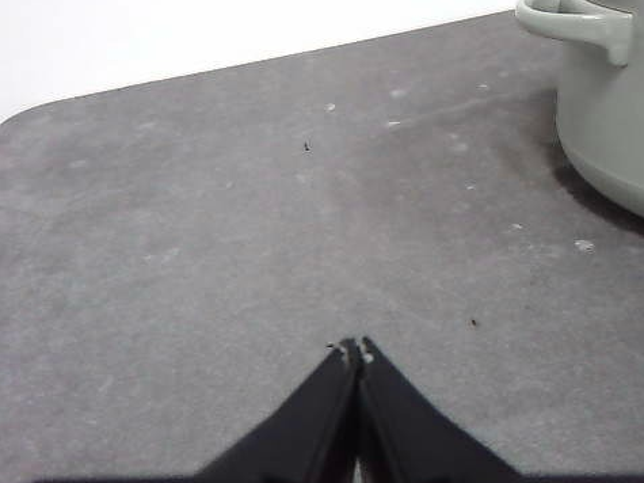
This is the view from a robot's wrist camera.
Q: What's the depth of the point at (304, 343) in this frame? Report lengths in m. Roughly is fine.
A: Approximately 0.32 m
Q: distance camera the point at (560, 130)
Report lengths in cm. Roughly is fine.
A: Approximately 38 cm
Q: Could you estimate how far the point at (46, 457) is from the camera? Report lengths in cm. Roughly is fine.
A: Approximately 29 cm
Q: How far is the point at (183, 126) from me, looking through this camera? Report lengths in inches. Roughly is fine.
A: Approximately 24 in
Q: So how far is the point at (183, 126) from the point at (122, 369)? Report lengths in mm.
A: Approximately 336 mm
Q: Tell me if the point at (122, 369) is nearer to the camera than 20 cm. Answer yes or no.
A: No
